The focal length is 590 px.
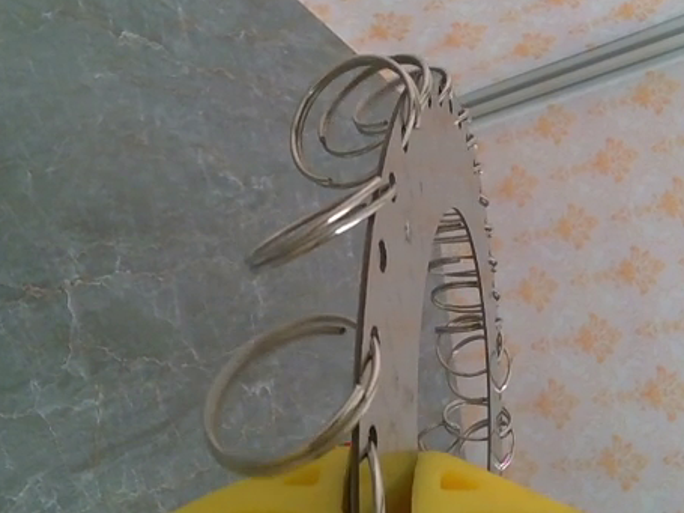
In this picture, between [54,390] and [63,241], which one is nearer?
[54,390]

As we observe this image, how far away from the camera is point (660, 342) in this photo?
2.133ft

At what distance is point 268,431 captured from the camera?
408 mm

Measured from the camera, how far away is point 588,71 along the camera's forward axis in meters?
0.733

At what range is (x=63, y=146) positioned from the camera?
1.063 feet

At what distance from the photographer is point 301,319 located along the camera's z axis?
1.493 ft

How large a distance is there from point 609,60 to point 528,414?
45.1 centimetres

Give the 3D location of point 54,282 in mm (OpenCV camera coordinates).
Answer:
(-143, 13, 303)

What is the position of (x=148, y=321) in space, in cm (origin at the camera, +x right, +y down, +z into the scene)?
(-11.1, 3.7, 34.4)

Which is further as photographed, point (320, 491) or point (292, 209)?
point (292, 209)

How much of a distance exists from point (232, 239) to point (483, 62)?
1.563ft

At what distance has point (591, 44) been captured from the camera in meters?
0.721

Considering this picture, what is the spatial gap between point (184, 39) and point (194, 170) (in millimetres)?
99

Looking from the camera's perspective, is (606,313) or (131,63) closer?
(131,63)

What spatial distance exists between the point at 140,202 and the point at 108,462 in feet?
0.484

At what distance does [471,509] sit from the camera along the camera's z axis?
0.232ft

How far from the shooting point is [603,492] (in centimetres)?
65.1

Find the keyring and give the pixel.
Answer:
(396, 291)
